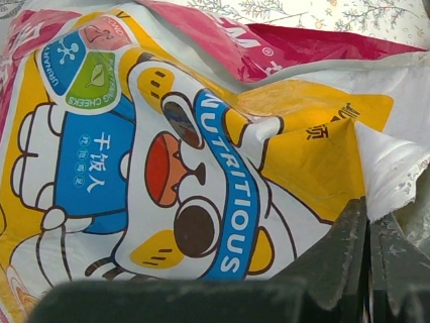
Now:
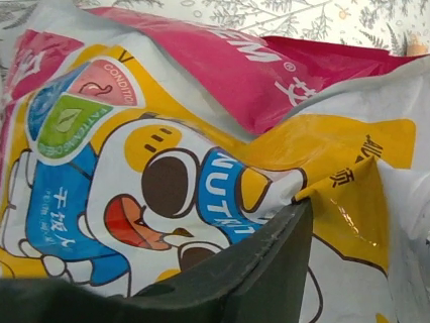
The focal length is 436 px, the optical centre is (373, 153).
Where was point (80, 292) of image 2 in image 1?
on the gripper
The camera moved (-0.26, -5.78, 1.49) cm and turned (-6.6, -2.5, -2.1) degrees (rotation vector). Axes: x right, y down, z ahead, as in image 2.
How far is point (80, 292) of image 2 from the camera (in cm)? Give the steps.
In image 1: it moves with the camera, so can't triangulate
Depth ~ 3.9 cm
